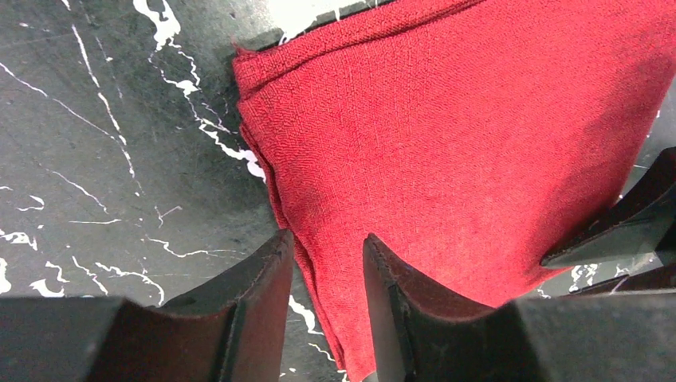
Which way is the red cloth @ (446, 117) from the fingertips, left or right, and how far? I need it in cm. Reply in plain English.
About 5.9 cm right.
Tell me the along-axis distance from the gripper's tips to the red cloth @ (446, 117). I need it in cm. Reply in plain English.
Roughly 5.5 cm ahead of the tips.
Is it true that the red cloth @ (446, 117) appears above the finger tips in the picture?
Yes.
